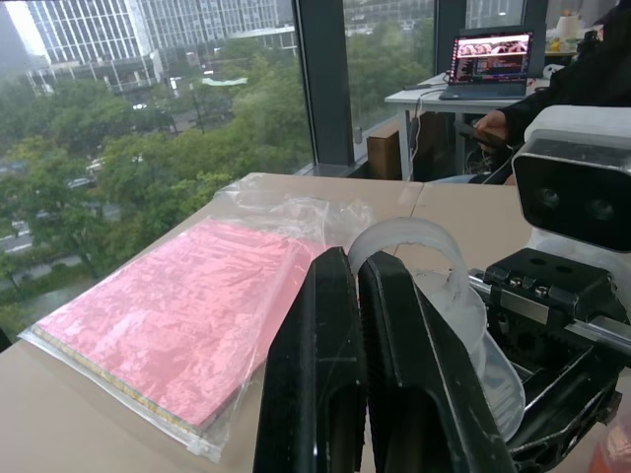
Prompt: Check: the point at (x=548, y=289) nearer than 60 millimeters to camera?
Response: no

Prompt: How far is the point at (x=582, y=156) from the point at (x=243, y=238), in millimetres?
Response: 429

Prompt: How far away from the viewer does the point at (x=197, y=431) sit, in millimetres?
Response: 308

